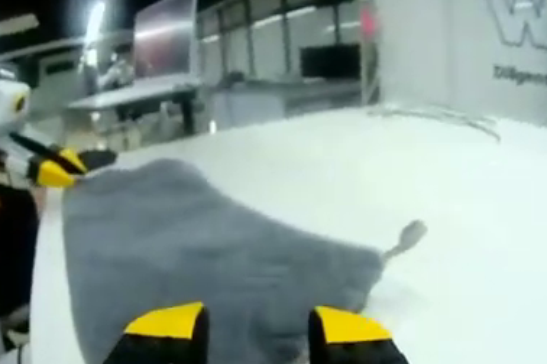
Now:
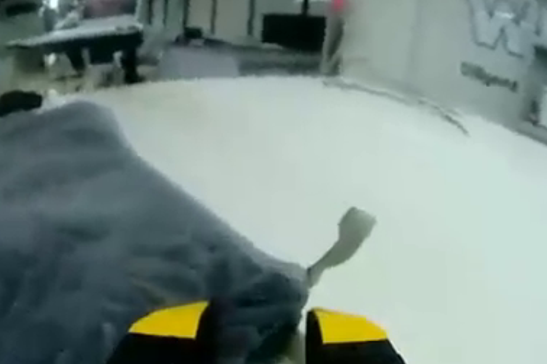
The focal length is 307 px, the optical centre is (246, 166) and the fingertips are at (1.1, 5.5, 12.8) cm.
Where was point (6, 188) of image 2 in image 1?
[121, 232]
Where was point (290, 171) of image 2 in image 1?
[351, 196]
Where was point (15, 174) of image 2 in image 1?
[126, 219]
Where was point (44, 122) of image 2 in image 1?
[138, 176]
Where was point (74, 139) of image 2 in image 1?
[173, 189]
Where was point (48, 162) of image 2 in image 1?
[154, 208]
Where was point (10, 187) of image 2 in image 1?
[125, 230]
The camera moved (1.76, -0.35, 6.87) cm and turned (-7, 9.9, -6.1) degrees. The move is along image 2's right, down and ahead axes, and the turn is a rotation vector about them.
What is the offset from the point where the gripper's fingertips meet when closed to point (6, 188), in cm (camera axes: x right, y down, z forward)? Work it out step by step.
Same point in image 1: (121, 232)
Lens distortion: too large to triangulate
Depth by eye ≈ 15.8 cm
Right of the camera ≈ -16.0 cm
Down from the camera ≈ 1.4 cm
From the fingertips = (right, down, depth) - fingertips = (-16.0, 1.4, 15.8) - (1.1, 5.5, 12.8) = (-17.1, -4.1, 3.0) cm
Would closing now pinch that exact spot? no
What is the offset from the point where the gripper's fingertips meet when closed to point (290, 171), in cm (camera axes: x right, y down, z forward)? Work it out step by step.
Same point in image 1: (351, 196)
Lens distortion: small
Corrected for the turn = (351, 196) rotated by (7, -9.9, 6.1) degrees = (293, 166)
Shift in y = 166 - 171 = -5 px, too small to triangulate
Depth by eye ≈ 28.6 cm
Right of the camera = (x - centre x) · depth / focal length = (290 - 246) · 28.6 / 307 = 4.1 cm
Down from the camera = (y - centre y) · depth / focal length = (171 - 166) · 28.6 / 307 = 0.5 cm
From the fingertips = (right, down, depth) - fingertips = (4.1, 0.5, 28.6) - (1.1, 5.5, 12.8) = (3.0, -5.0, 15.8) cm
Would closing now pinch that exact spot? no
